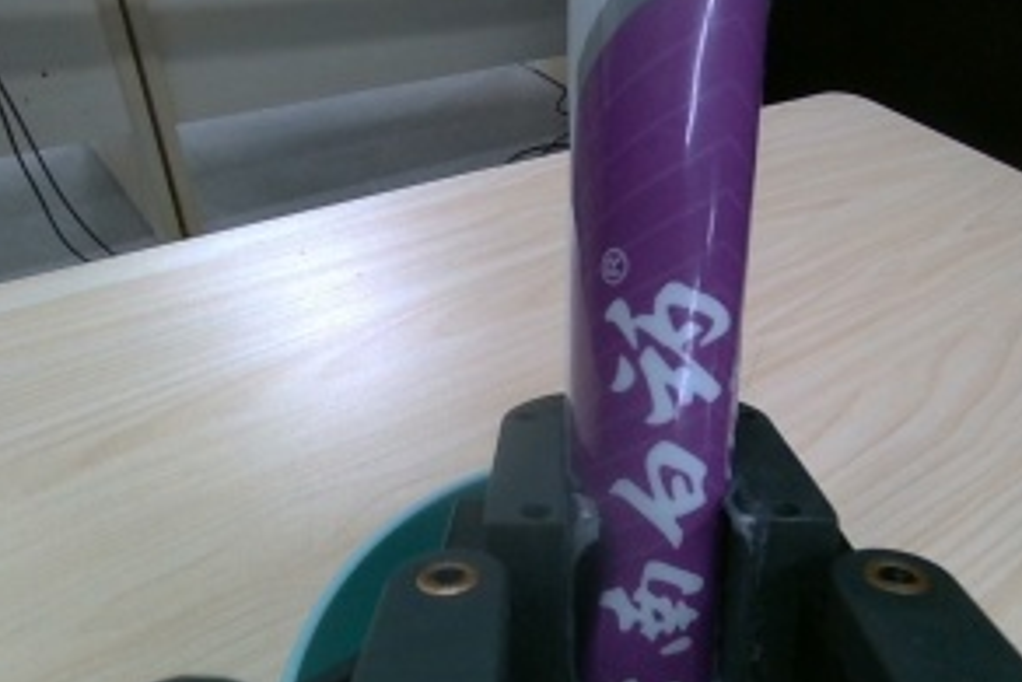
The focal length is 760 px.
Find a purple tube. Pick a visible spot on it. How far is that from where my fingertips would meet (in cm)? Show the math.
Where the fingertips would meet: pixel (625, 453), depth ≈ 11.2 cm
Purple tube: pixel (666, 43), depth ≈ 7.4 cm
Forward = object depth - fingertip depth = 7.4 - 11.2 = -3.8 cm
Right of the fingertips ≈ 0.1 cm
Down from the fingertips ≈ -4.3 cm
Total distance = √(forward² + right² + down²) = √((-3.8)² + 0.1² + (-4.3)²) = 5.7 cm
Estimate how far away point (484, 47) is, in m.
1.51
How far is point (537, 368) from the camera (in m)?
0.30
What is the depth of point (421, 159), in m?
1.71
